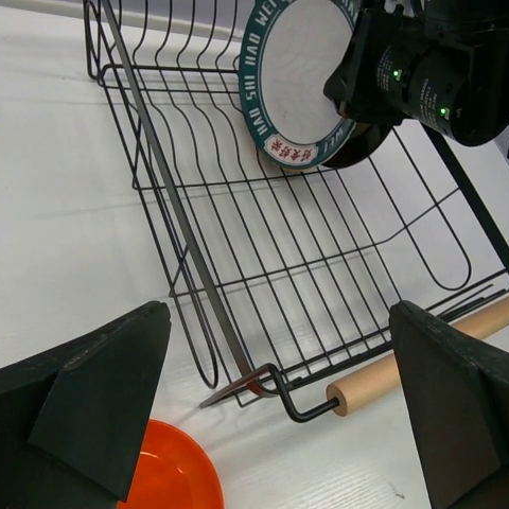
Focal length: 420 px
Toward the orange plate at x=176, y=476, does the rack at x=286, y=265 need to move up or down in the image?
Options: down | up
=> down
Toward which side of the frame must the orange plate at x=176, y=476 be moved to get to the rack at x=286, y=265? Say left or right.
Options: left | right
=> right
